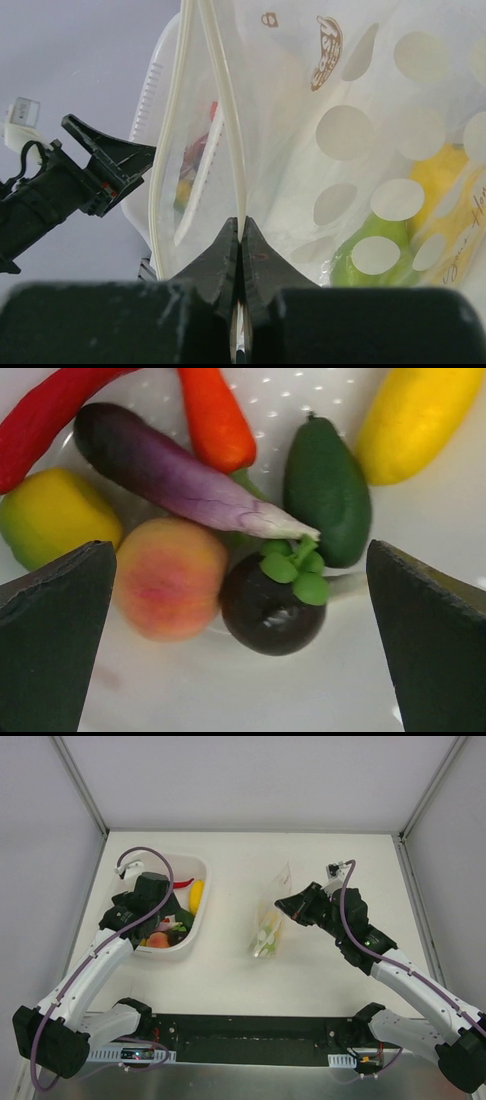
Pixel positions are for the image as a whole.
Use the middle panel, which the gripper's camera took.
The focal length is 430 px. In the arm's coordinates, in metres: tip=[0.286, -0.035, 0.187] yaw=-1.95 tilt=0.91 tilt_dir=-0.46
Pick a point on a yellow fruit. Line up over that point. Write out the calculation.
Yellow fruit: pixel (418, 403)
Spot straight below the gripper: (216, 536)
Offset right in the picture ≈ 0.125 m
Offset up in the picture ≈ 0.083 m
Picture right, in the arm's axes = (cos(yaw), sin(yaw)) = (cos(-1.95), sin(-1.95)) = (-0.370, -0.929)
Picture up, in the arm's axes = (-sin(yaw), cos(yaw)) = (0.929, -0.370)
Move = offset right × picture right + offset up × picture up = 0.125 × (-0.370, -0.929) + 0.083 × (0.929, -0.370) = (0.031, -0.147) m
Goal = tip + move = (0.286, -0.035) + (0.031, -0.147) = (0.317, -0.182) m
Length of the move = √(0.031² + (-0.147)²) = 0.150 m
Lined up already (within 0.02 m)? 0.150 ≥ 0.02, so no
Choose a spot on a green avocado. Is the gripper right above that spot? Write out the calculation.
Green avocado: pixel (327, 490)
Spot straight below the gripper: (216, 536)
Offset right in the picture ≈ 0.068 m
Offset up in the picture ≈ 0.029 m
Picture right, in the arm's axes = (cos(yaw), sin(yaw)) = (cos(-1.95), sin(-1.95)) = (-0.370, -0.929)
Picture up, in the arm's axes = (-sin(yaw), cos(yaw)) = (0.929, -0.370)
Move = offset right × picture right + offset up × picture up = 0.068 × (-0.370, -0.929) + 0.029 × (0.929, -0.370) = (0.002, -0.074) m
Goal = tip + move = (0.286, -0.035) + (0.002, -0.074) = (0.288, -0.109) m
Length of the move = √(0.002² + (-0.074)²) = 0.074 m
Lined up (within 0.02 m)? 0.074 ≥ 0.02, so no
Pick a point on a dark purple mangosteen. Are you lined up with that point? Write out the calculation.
Dark purple mangosteen: pixel (273, 598)
Spot straight below the gripper: (216, 536)
Offset right in the picture ≈ 0.032 m
Offset up in the picture ≈ -0.035 m
Picture right, in the arm's axes = (cos(yaw), sin(yaw)) = (cos(-1.95), sin(-1.95)) = (-0.370, -0.929)
Picture up, in the arm's axes = (-sin(yaw), cos(yaw)) = (0.929, -0.370)
Move = offset right × picture right + offset up × picture up = 0.032 × (-0.370, -0.929) + (-0.035) × (0.929, -0.370) = (-0.044, -0.017) m
Goal = tip + move = (0.286, -0.035) + (-0.044, -0.017) = (0.242, -0.052) m
Length of the move = √((-0.044)² + (-0.017)²) = 0.047 m
Lined up (within 0.02 m)? 0.047 ≥ 0.02, so no
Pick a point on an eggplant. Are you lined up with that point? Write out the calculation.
Eggplant: pixel (164, 467)
Spot straight below the gripper: (216, 536)
Offset right in the picture ≈ -0.032 m
Offset up in the picture ≈ 0.043 m
Picture right, in the arm's axes = (cos(yaw), sin(yaw)) = (cos(-1.95), sin(-1.95)) = (-0.370, -0.929)
Picture up, in the arm's axes = (-sin(yaw), cos(yaw)) = (0.929, -0.370)
Move = offset right × picture right + offset up × picture up = -0.032 × (-0.370, -0.929) + 0.043 × (0.929, -0.370) = (0.052, 0.014) m
Goal = tip + move = (0.286, -0.035) + (0.052, 0.014) = (0.338, -0.021) m
Length of the move = √(0.052² + 0.014²) = 0.054 m
Lined up (within 0.02 m)? 0.054 ≥ 0.02, so no
